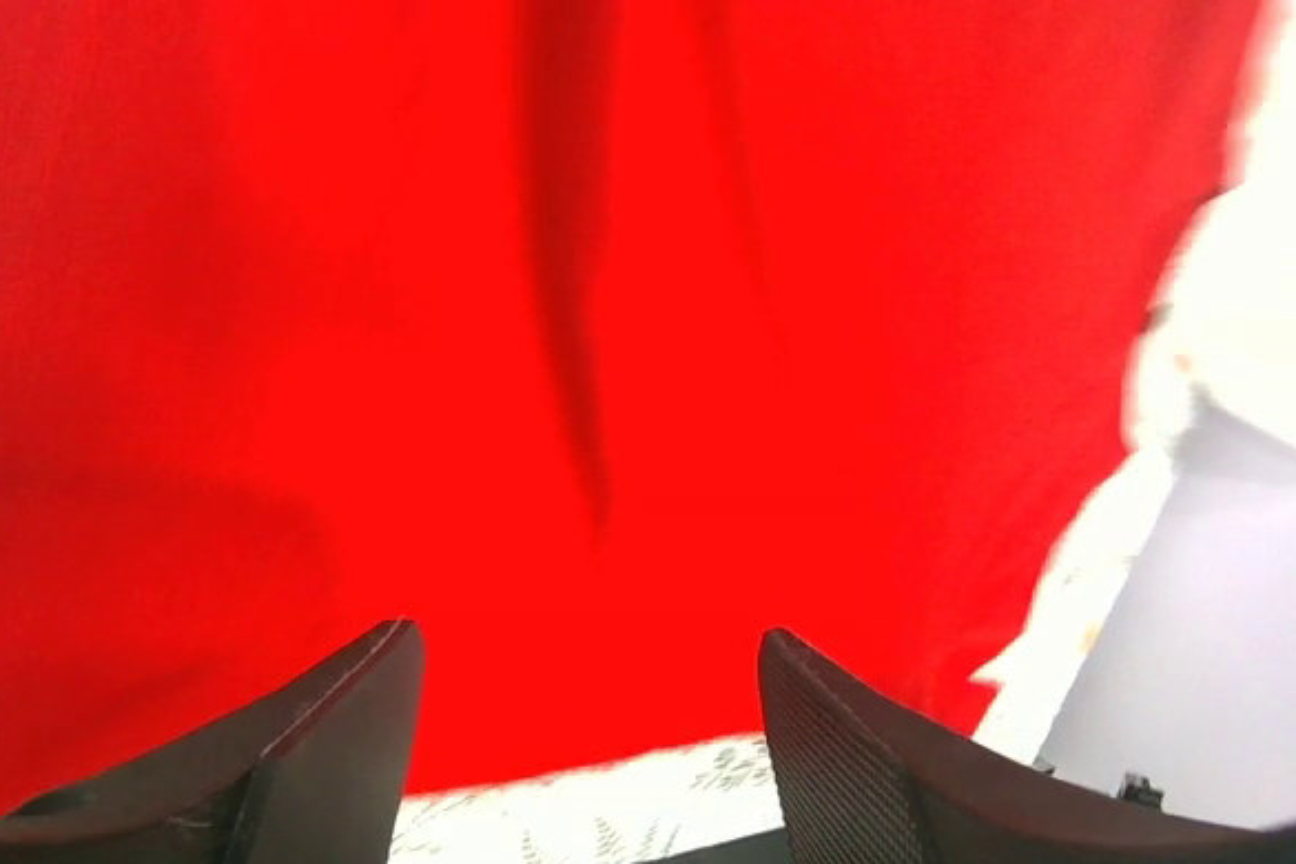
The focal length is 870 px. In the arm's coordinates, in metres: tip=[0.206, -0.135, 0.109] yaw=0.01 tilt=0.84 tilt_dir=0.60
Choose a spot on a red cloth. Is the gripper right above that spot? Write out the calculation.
Red cloth: pixel (599, 337)
Where the gripper would land: (327, 492)
Error right in the picture ~ 0.085 m
Error up in the picture ~ 0.025 m
Picture right, in the arm's axes = (cos(yaw), sin(yaw)) = (cos(0.01), sin(0.01)) = (1.000, 0.010)
Picture up, in the arm's axes = (-sin(yaw), cos(yaw)) = (-0.010, 1.000)
Move = error right * picture right + error up * picture up = 0.085 * (1.000, 0.010) + 0.025 * (-0.010, 1.000) = (0.085, 0.026) m
New position = tip + move = (0.206, -0.135) + (0.085, 0.026) = (0.291, -0.109) m
Length of the move = sqrt(0.085**2 + 0.026**2) = 0.089 m
Lined up (within 0.02 m)? 0.089 >= 0.02, so no
